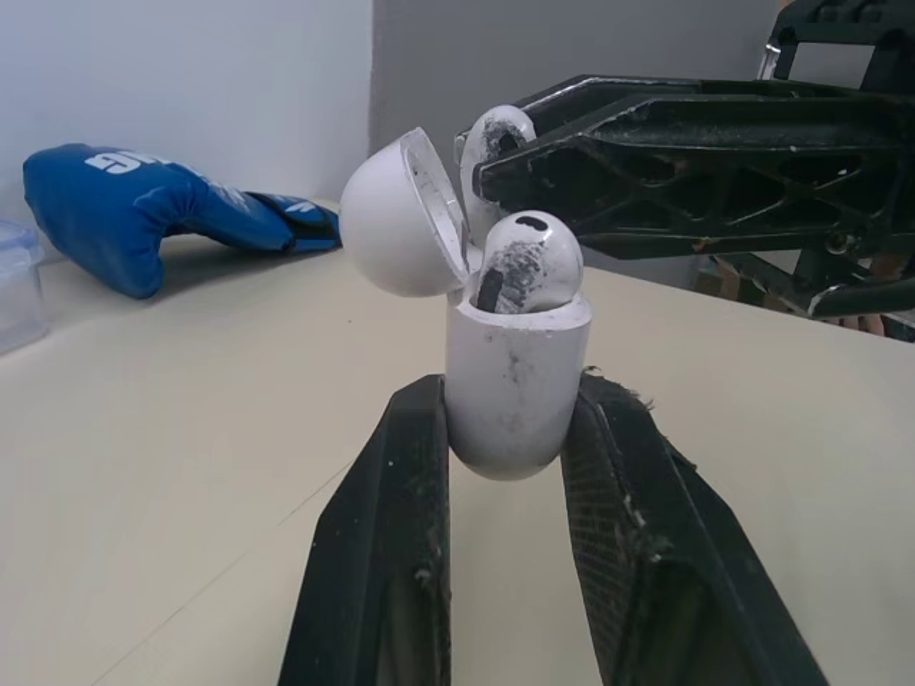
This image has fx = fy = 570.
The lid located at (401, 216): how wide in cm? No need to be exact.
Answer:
2
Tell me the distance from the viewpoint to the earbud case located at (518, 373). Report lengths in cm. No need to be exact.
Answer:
7
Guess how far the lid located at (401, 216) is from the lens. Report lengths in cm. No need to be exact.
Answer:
7
